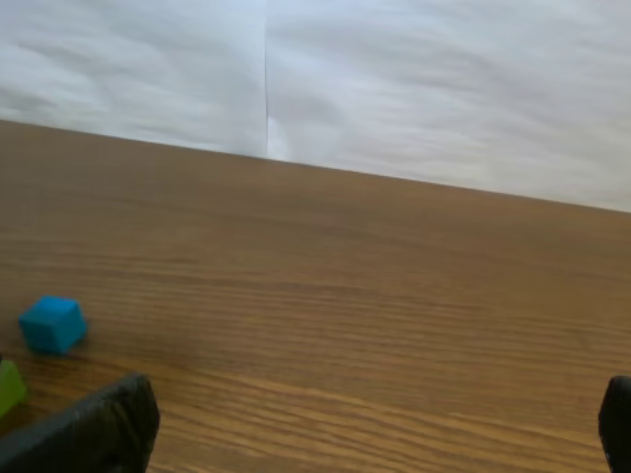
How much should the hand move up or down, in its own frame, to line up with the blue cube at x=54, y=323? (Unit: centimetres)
11.2 cm down
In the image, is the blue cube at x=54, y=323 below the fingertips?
no
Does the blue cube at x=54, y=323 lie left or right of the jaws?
left
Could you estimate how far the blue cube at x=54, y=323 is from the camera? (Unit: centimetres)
approx. 31.1 cm
